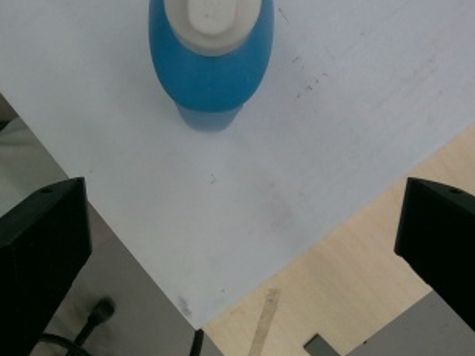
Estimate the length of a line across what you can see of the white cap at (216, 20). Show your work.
Actual size ≈ 2.9 cm
Endpoints: (168, 20), (256, 20)
Size in the image = 256 − 168 = 88 px
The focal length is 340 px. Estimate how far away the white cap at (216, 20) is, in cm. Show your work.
Depth = focal length × actual size / size in the image = 340 × 2.9 / 88 = 11.2 cm
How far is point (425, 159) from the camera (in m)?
0.308
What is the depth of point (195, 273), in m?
0.314
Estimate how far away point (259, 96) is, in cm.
30.1
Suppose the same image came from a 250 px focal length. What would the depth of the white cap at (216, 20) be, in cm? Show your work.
Depth = focal length × actual size / size in the image = 250 × 2.9 / 88 = 8.2 cm
